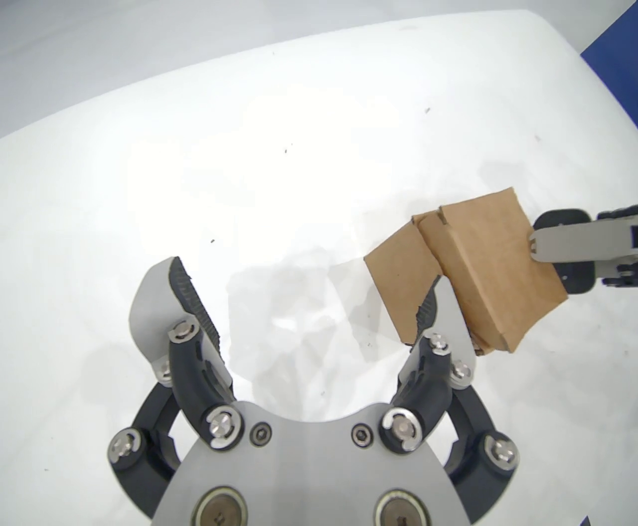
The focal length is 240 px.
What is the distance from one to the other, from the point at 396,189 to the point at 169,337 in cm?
22.9

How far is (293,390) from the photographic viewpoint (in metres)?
0.178

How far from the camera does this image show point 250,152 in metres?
0.221

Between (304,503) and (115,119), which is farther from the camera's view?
(115,119)

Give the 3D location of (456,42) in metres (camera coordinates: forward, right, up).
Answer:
(0.307, 0.204, 0.319)

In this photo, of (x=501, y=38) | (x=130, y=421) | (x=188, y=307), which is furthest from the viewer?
(x=501, y=38)

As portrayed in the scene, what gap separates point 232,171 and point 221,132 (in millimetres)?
44

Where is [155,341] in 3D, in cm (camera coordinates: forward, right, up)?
(7.7, -5.1, -2.4)

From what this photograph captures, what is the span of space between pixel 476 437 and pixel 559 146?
418 millimetres

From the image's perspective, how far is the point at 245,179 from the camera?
214 millimetres

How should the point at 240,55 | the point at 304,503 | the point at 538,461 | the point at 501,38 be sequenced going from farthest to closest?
1. the point at 501,38
2. the point at 240,55
3. the point at 538,461
4. the point at 304,503

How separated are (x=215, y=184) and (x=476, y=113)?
12.50 inches

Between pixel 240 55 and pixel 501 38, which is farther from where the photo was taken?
pixel 501 38

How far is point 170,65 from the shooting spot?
286 millimetres

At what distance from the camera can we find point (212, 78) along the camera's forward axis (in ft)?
0.775

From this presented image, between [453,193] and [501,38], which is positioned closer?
[453,193]

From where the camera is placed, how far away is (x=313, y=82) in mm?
253

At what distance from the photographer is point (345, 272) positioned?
0.206 meters

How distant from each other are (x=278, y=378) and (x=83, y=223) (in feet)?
0.657

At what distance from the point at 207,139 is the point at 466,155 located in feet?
0.900

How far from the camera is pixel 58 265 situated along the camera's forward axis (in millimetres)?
173

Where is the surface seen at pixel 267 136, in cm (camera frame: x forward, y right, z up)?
(22.8, -4.2, 12.8)

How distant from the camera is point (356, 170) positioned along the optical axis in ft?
0.764
